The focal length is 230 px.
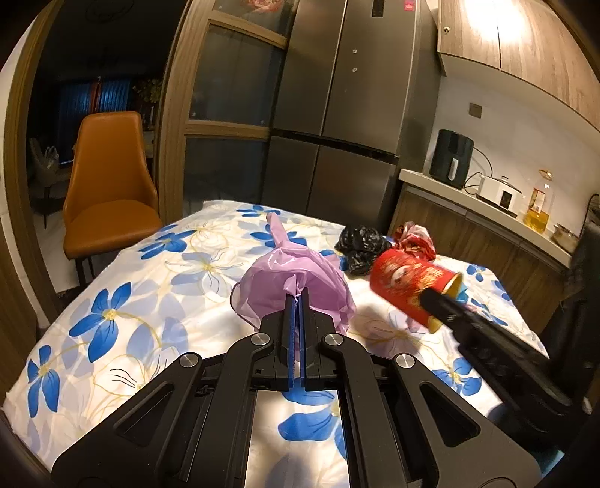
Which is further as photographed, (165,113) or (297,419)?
(165,113)

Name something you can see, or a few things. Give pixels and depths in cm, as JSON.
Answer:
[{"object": "floral tablecloth", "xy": [124, 300], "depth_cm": 18.7}, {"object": "counter", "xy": [488, 207], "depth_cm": 67.3}, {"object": "crumpled purple plastic bag", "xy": [285, 278], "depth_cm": 11.0}, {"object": "cup", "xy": [409, 285], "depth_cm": 18.5}, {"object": "orange chair", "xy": [109, 188], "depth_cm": 81.7}, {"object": "fridge", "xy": [338, 113], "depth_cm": 88.5}]

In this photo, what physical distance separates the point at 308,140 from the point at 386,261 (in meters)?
0.95

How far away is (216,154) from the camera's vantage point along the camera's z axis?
106.5cm

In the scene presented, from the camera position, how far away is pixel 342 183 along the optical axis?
0.97 m

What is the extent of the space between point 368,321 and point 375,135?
0.79 meters

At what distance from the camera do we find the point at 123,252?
0.959ft

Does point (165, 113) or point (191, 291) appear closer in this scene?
point (191, 291)

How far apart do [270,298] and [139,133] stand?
1.19 meters

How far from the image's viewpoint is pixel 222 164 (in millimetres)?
1128

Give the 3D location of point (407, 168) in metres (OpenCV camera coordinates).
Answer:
(0.521, -0.335, 0.965)

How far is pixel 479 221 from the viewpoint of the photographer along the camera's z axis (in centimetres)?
71.9

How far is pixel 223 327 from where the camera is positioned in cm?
20.0

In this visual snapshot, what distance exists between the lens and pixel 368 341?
22.4cm

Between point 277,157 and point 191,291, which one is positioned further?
point 277,157

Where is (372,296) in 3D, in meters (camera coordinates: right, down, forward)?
(0.104, 0.080, 0.300)

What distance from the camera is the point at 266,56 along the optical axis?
98.0 cm

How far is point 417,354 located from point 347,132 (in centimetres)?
89.8
